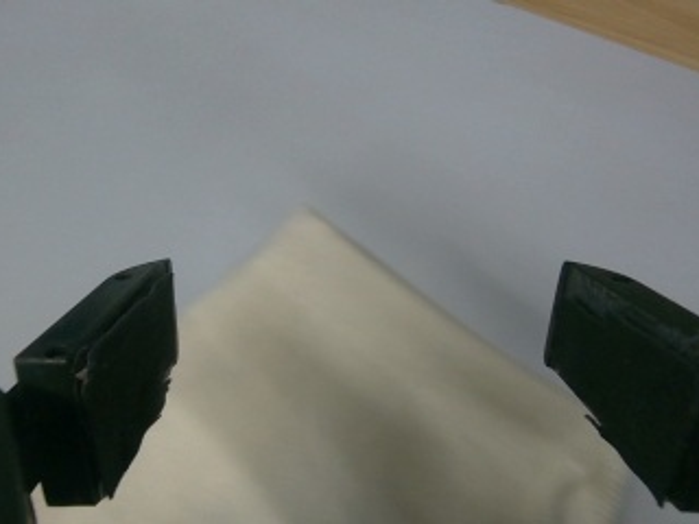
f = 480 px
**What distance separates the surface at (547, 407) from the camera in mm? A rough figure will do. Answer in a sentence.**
The surface at (547, 407) has a depth from the camera of 157 mm.

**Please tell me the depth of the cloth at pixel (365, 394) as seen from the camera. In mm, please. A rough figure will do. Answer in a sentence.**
The camera's distance to the cloth at pixel (365, 394) comes out to 163 mm.

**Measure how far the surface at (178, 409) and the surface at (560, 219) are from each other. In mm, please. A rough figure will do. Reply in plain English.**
Straight-line distance, the surface at (178, 409) to the surface at (560, 219): 162 mm.

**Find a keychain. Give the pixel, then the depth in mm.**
I can't tell, because I don't see any keychain.

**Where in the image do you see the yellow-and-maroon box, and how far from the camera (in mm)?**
This image doesn't seem to have a yellow-and-maroon box in it.

